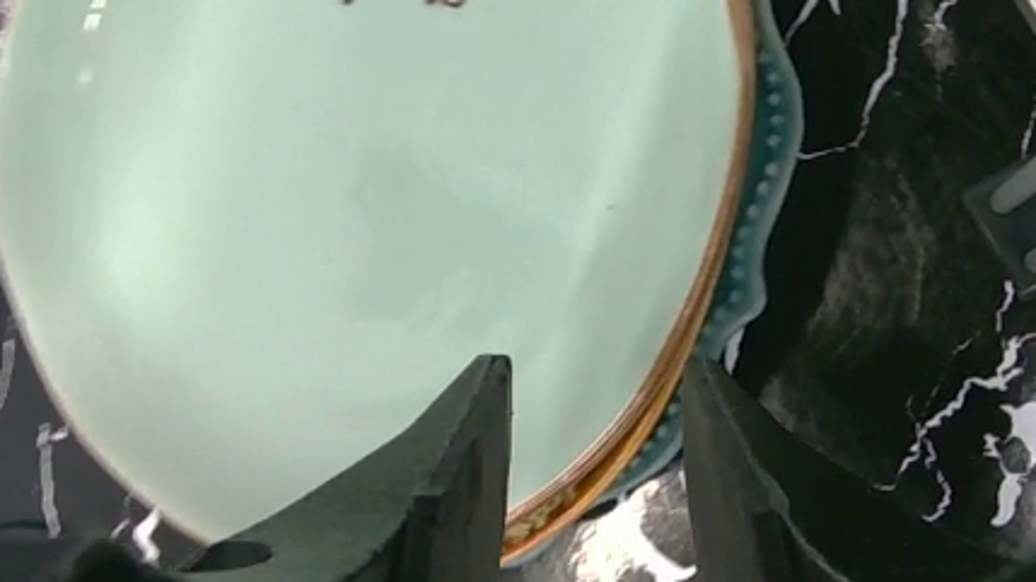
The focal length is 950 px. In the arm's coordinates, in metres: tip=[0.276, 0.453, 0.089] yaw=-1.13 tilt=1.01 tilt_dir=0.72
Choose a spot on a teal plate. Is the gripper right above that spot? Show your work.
Teal plate: at (754, 252)
Where the gripper would land: (664, 374)
Offset right in the picture: about 0.014 m
Offset up in the picture: about 0.023 m
Picture right, in the arm's axes = (cos(yaw), sin(yaw)) = (cos(-1.13), sin(-1.13)) = (0.427, -0.904)
Picture up, in the arm's axes = (-sin(yaw), cos(yaw)) = (0.904, 0.427)
Move = offset right * picture right + offset up * picture up = 0.014 * (0.427, -0.904) + 0.023 * (0.904, 0.427) = (0.027, -0.003) m
New position = tip + move = (0.276, 0.453) + (0.027, -0.003) = (0.303, 0.450) m
Distance to move = sqrt(0.027^2 + (-0.003)^2) = 0.027 m
Lined up (within 0.02 m)? 0.027 >= 0.02, so no
